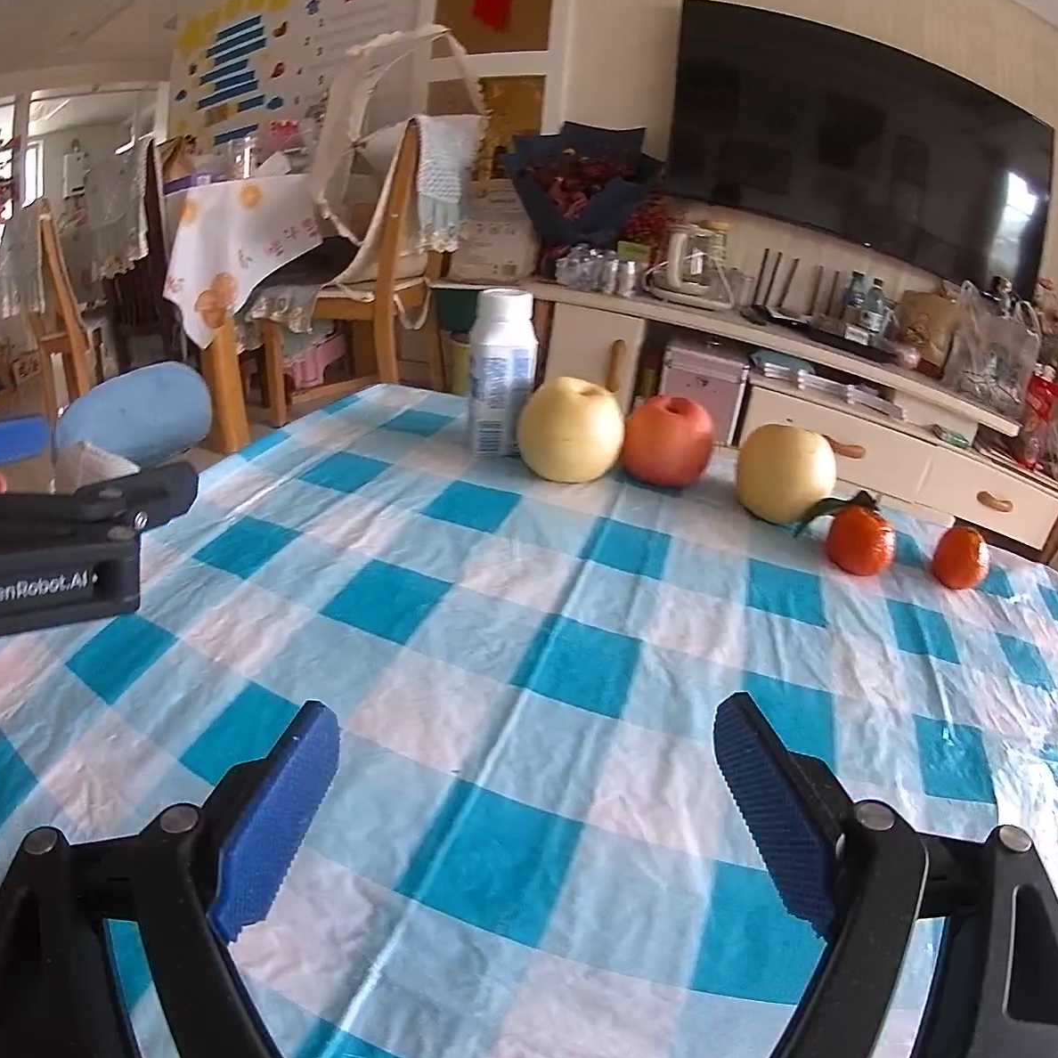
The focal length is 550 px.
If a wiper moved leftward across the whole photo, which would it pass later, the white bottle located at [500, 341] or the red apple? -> the white bottle
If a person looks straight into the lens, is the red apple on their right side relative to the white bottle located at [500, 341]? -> no
